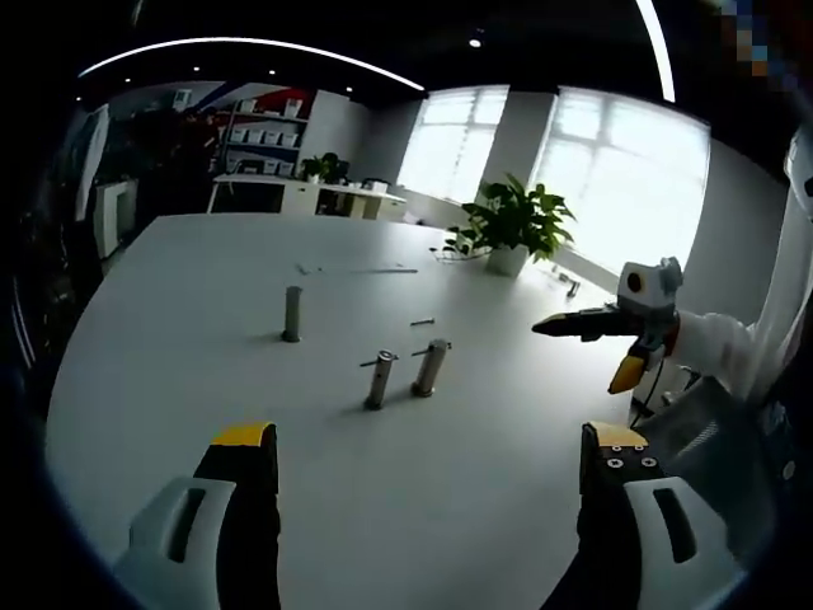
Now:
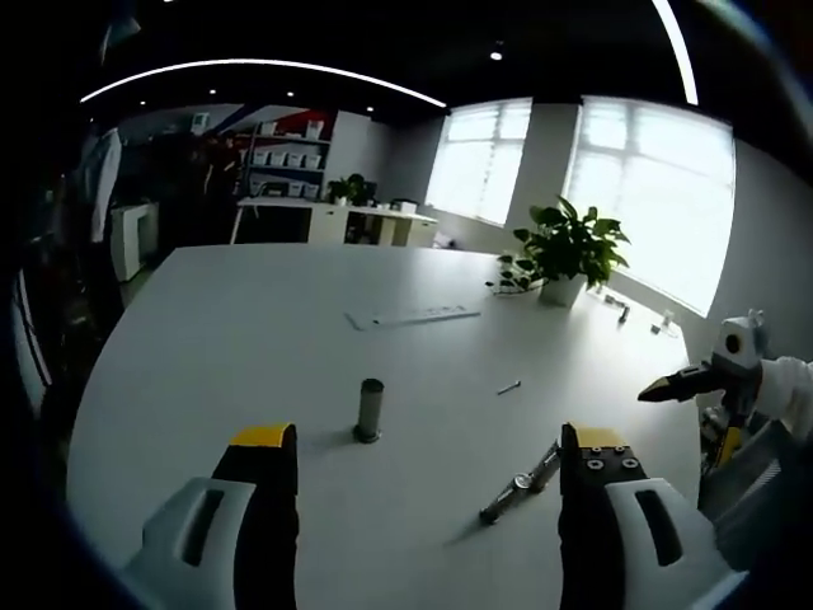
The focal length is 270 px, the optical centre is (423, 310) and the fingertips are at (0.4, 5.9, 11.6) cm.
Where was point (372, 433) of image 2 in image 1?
[294, 335]
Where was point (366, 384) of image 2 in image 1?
[290, 289]
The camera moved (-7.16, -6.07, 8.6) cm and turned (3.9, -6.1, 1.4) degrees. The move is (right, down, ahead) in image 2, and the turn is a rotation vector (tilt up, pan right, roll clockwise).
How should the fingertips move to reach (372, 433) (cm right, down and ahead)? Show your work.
Match in image 1: (294, 335)
Lens distortion: too large to triangulate
Estimated depth: about 22.8 cm
Right of the camera: about -4.7 cm
Down from the camera: about 11.5 cm
From the fingertips = (right, down, depth) - fingertips = (-4.7, 11.5, 22.8) - (0.4, 5.9, 11.6) = (-5.1, 5.6, 11.2) cm
Between the fingers? no
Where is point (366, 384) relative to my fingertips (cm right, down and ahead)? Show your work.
Match in image 1: (290, 289)
Lens distortion: too large to triangulate
Estimated depth: about 21.3 cm
Right of the camera: about -4.7 cm
Down from the camera: about 6.1 cm
From the fingertips = (right, down, depth) - fingertips = (-4.7, 6.1, 21.3) - (0.4, 5.9, 11.6) = (-5.1, 0.2, 9.7) cm
Between the fingers? no
